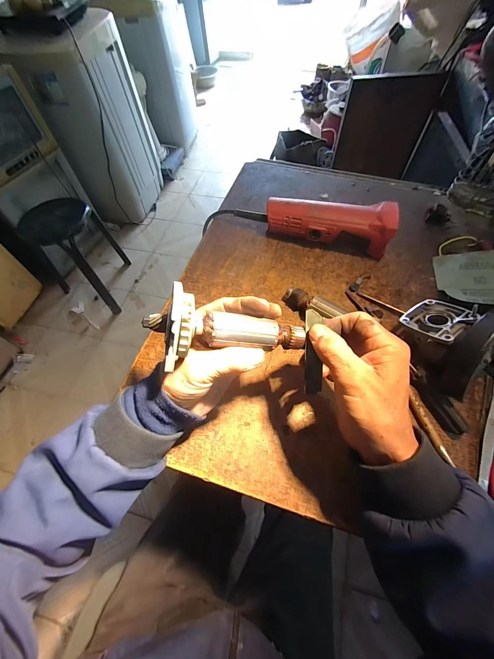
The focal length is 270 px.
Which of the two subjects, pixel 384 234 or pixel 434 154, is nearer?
pixel 384 234

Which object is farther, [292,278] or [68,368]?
[68,368]

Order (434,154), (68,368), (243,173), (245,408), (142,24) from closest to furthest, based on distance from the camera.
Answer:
(245,408) → (243,173) → (434,154) → (68,368) → (142,24)

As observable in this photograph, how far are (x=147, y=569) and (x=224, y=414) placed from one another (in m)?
0.364

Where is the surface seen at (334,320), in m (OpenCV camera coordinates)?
(0.083, -0.009, 0.258)

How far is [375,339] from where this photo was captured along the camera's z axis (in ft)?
0.772

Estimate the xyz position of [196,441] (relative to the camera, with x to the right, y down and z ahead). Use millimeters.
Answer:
(-58, 127, 309)

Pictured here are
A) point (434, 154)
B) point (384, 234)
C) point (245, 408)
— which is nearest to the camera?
point (245, 408)

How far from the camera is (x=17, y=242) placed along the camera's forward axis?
45.92 inches

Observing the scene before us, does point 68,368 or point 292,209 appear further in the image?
point 68,368

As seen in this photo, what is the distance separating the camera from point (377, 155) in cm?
131.2

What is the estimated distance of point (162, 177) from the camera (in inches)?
74.18

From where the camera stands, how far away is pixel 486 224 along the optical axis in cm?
49.8

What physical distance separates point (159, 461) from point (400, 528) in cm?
22.1

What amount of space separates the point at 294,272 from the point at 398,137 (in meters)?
1.307

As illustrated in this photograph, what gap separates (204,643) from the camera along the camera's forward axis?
290mm

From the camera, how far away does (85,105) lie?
3.920 feet

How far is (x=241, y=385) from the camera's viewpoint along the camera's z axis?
34.3 cm

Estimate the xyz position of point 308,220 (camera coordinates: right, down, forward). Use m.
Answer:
(0.096, -0.171, 0.427)

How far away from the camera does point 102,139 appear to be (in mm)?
1301

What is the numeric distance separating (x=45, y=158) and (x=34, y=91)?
24.7cm

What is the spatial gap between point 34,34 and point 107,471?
166.7 centimetres

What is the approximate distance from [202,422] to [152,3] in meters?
2.357
